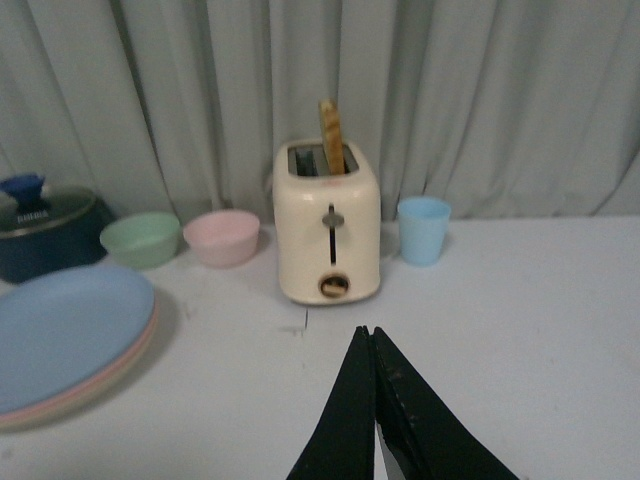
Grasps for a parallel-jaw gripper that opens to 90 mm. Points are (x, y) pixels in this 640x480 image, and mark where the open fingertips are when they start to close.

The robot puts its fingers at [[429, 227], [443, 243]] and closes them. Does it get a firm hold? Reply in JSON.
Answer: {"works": true}

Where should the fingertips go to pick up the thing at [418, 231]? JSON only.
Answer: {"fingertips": [[396, 231], [451, 232]]}

